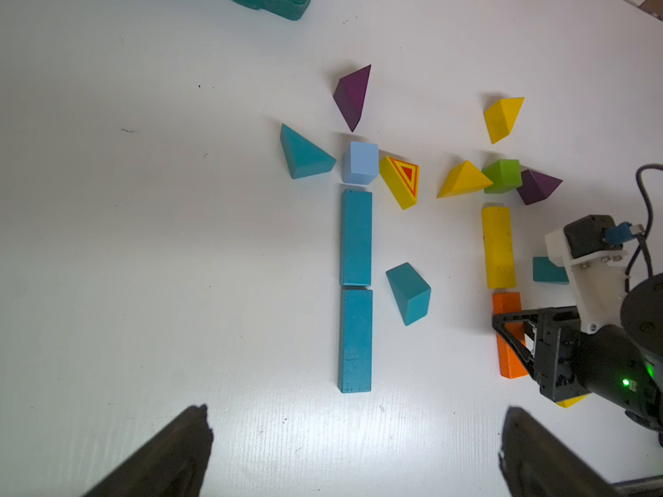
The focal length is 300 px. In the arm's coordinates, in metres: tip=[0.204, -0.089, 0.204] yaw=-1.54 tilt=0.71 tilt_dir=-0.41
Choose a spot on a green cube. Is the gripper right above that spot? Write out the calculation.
Green cube: at (502, 174)
Where the gripper would land: (284, 346)
Offset right in the picture: about 0.235 m
Offset up in the picture: about 0.173 m
Picture right, in the arm's axes = (cos(yaw), sin(yaw)) = (cos(-1.54), sin(-1.54)) = (0.031, -1.000)
Picture up, in the arm's axes = (-sin(yaw), cos(yaw)) = (1.000, 0.031)
Move = offset right * picture right + offset up * picture up = 0.235 * (0.031, -1.000) + 0.173 * (1.000, 0.031) = (0.180, -0.230) m
Goal = tip + move = (0.204, -0.089) + (0.180, -0.230) = (0.384, -0.319) m
Distance to move = sqrt(0.180^2 + (-0.230)^2) = 0.292 m
Lined up (within 0.02 m)? 0.292 >= 0.02, so no
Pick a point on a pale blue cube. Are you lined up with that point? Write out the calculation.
Pale blue cube: at (359, 163)
Where the gripper would land: (284, 346)
Offset right in the picture: about 0.062 m
Offset up in the picture: about 0.161 m
Picture right, in the arm's axes = (cos(yaw), sin(yaw)) = (cos(-1.54), sin(-1.54)) = (0.031, -1.000)
Picture up, in the arm's axes = (-sin(yaw), cos(yaw)) = (1.000, 0.031)
Move = offset right * picture right + offset up * picture up = 0.062 * (0.031, -1.000) + 0.161 * (1.000, 0.031) = (0.163, -0.057) m
Goal = tip + move = (0.204, -0.089) + (0.163, -0.057) = (0.367, -0.146) m
Distance to move = sqrt(0.163^2 + (-0.057)^2) = 0.173 m
Lined up (within 0.02 m)? 0.173 >= 0.02, so no
